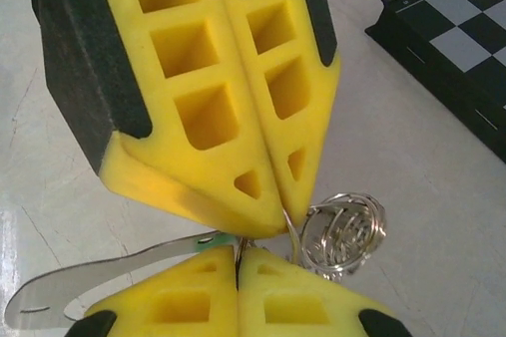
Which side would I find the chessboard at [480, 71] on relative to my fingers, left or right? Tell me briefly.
Measured against the claw, the chessboard at [480, 71] lies right.
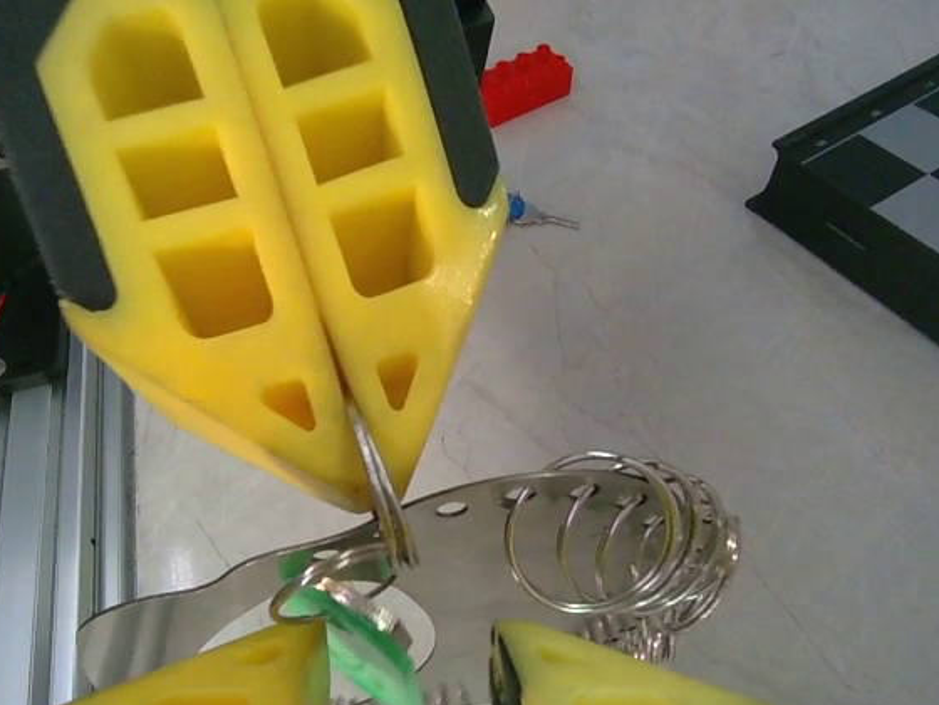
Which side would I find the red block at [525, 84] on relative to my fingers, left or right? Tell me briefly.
Measured against the claw, the red block at [525, 84] lies right.
